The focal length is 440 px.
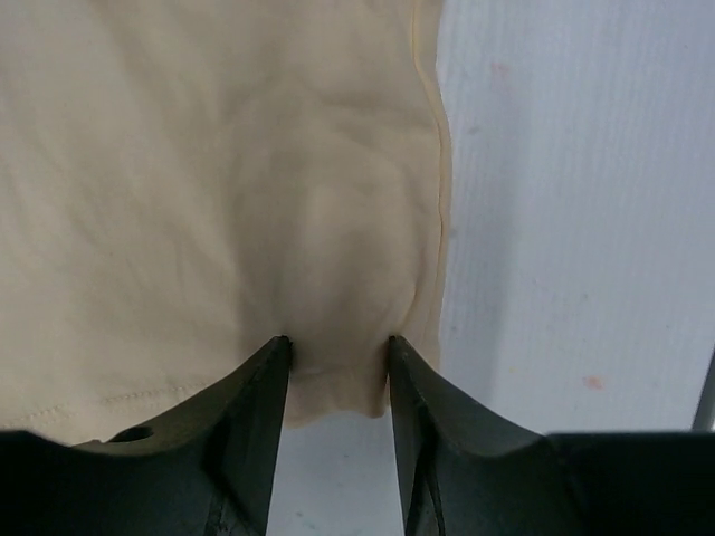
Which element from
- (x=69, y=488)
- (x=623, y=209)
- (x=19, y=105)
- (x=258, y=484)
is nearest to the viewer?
(x=69, y=488)

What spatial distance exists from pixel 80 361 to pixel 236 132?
0.094m

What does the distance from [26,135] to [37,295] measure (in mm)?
50

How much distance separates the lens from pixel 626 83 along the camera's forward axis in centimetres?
13.8

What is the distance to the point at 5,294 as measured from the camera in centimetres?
13.9

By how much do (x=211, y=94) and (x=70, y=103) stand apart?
0.041 meters

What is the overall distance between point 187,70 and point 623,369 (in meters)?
0.185

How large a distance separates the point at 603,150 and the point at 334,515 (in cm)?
16.8

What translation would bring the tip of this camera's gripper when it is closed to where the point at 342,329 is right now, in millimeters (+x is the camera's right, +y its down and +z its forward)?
(0, -4, 2)

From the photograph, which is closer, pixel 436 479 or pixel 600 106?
pixel 436 479

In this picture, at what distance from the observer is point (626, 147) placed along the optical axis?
14.4 cm

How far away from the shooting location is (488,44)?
13.2 centimetres

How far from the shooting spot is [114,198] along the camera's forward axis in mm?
134

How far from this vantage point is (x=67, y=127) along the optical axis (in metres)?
0.128

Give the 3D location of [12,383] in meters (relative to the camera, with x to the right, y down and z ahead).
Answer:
(-0.121, 0.038, 0.147)

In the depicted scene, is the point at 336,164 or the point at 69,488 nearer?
the point at 69,488

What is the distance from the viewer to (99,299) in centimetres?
14.2

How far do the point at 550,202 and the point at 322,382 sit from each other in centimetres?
10.1

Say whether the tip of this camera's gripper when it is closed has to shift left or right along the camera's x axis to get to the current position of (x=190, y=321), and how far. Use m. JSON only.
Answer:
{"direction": "left", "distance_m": 0.051}

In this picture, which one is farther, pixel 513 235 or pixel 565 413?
pixel 565 413

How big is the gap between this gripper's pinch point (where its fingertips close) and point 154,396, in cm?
6.9

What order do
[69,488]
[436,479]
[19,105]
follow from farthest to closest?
[19,105]
[436,479]
[69,488]

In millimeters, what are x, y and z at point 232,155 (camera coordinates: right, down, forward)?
(-41, -36, 134)

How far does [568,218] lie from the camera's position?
0.149 meters

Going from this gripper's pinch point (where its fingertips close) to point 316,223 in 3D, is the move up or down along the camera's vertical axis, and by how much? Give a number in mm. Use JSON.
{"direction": "up", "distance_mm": 40}

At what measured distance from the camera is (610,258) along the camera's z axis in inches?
6.06

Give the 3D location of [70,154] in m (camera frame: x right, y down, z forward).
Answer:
(-0.089, -0.035, 0.130)
